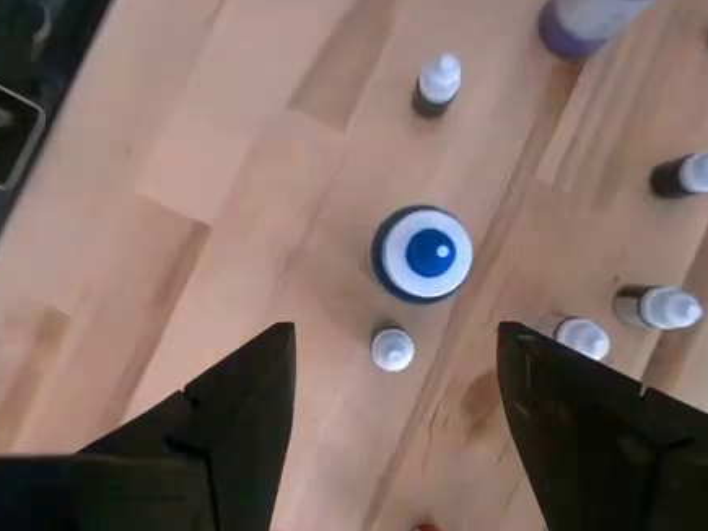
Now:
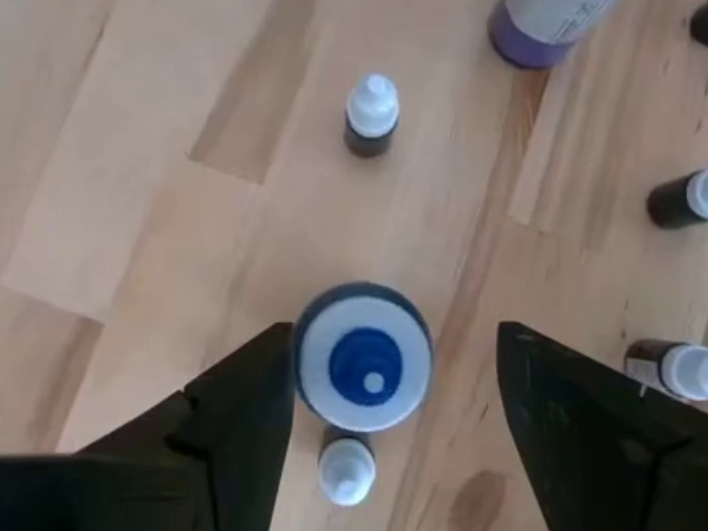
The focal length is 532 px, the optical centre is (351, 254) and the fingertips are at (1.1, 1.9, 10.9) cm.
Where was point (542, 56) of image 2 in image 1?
[580, 50]
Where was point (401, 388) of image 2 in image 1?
[453, 266]
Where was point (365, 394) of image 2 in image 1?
[428, 271]
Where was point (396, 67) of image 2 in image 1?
[460, 48]
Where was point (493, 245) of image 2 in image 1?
[522, 197]
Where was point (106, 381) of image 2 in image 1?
[209, 277]
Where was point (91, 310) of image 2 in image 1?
[203, 217]
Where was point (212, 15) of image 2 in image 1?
out of view
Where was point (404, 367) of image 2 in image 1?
[456, 254]
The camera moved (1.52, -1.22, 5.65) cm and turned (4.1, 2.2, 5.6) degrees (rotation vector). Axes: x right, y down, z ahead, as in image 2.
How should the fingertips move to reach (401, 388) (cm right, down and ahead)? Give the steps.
Same point in image 1: (453, 266)
Lens distortion: small
Without the rotation = (453, 266) rotated by (-4.1, -2.2, -5.6) degrees = (435, 295)
Parallax in y = 295 - 388 = -93 px
Pixels from centre = 295 - 254 = 41 px
Depth = (focal length · move down - pixels from centre · move ahead) / parallax = (532 · (-1.22) - 41 · 5.65) / (-93) = (-649.04 - 231.65) / (-93) = -880.69 / (-93) = 9.5 cm
Right of the camera = (x - centre x) · depth / focal length = (401 - 351) · 9.5 / 532 = 0.9 cm
Down from the camera = (y - centre y) · depth / focal length = (388 - 254) · 9.5 / 532 = 2.4 cm
From the fingertips = (right, down, depth) - fingertips = (0.9, 2.4, 9.5) - (1.1, 1.9, 10.9) = (-0.2, 0.5, -1.4) cm
Is that point where the fingertips would close? yes
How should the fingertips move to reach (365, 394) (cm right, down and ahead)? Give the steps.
Same point in image 1: (428, 271)
Lens distortion: small
Without the rotation = (428, 271) rotated by (-4.1, -2.2, -5.6) degrees = (411, 302)
Parallax in y = 302 - 394 = -92 px
Pixels from centre = 302 - 254 = 48 px
Depth = (focal length · move down - pixels from centre · move ahead) / parallax = (532 · (-1.22) - 48 · 5.65) / (-92) = (-649.04 - 271.2) / (-92) = -920.24 / (-92) = 10.0 cm
Right of the camera = (x - centre x) · depth / focal length = (365 - 351) · 10.0 / 532 = 0.3 cm
Down from the camera = (y - centre y) · depth / focal length = (394 - 254) · 10.0 / 532 = 2.6 cm
From the fingertips = (right, down, depth) - fingertips = (0.3, 2.6, 10.0) - (1.1, 1.9, 10.9) = (-0.8, 0.7, -0.9) cm
Is that point where the fingertips would close? yes
